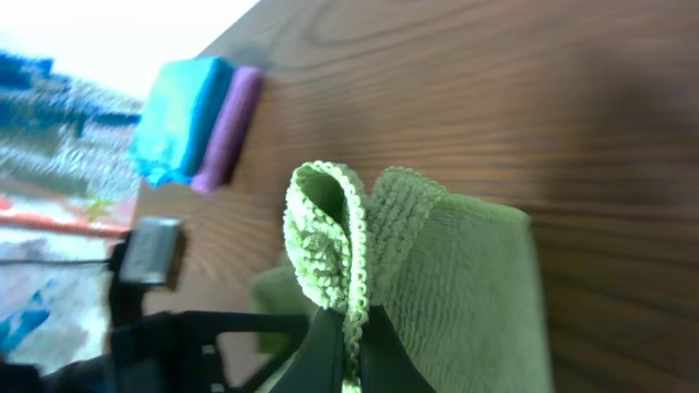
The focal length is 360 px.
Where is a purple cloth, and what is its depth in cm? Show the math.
Location: (224, 146)
Endpoints: (206, 192), (254, 69)
Apparent size = √((254 - 206)² + (192 - 69)²) = 132 px
True size ≈ 14.1 cm
Distance = focal length × true size / apparent size = 360 × 14.1 / 132 = 38.5 cm
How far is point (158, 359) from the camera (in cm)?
17.5
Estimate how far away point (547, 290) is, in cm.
14.0
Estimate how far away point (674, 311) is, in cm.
11.2
